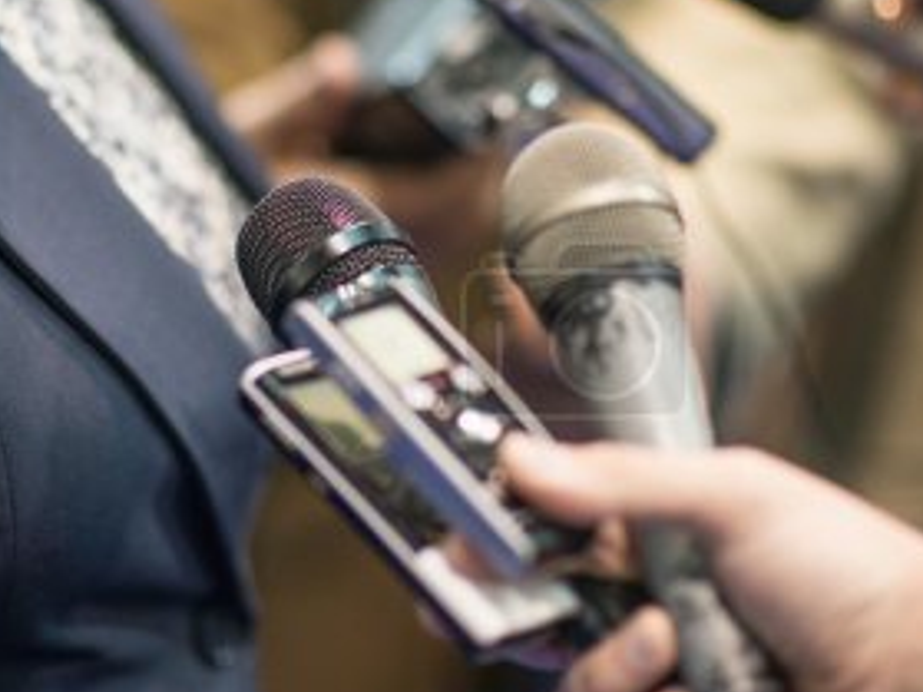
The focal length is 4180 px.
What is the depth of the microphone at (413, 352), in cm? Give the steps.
Opposite edges: (262, 198), (581, 555)
Physical span across the view ≈ 12.9 cm
Apparent span = √((581 - 262)² + (555 - 198)²) = 479 px
Distance from the camera = focal length × physical span / apparent span = 4180 × 12.9 / 479 = 112.6 cm
